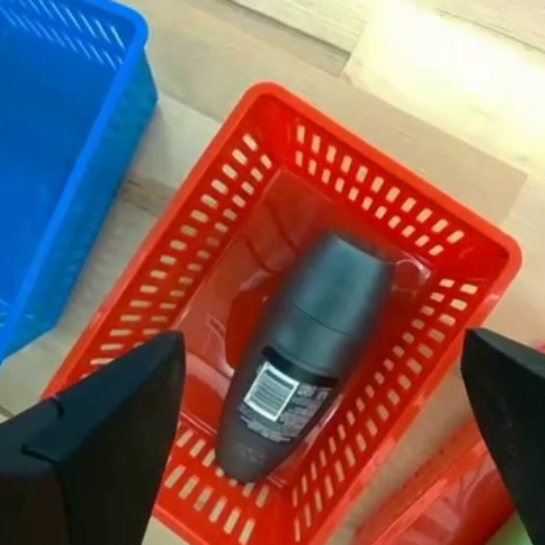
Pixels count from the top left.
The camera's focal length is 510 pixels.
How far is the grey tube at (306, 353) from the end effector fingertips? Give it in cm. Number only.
8.2
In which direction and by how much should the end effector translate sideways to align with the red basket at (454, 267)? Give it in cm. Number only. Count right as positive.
5.8
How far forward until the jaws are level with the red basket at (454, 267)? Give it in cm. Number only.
10.1
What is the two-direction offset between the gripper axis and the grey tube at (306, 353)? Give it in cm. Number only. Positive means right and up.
(-0.3, -4.0)
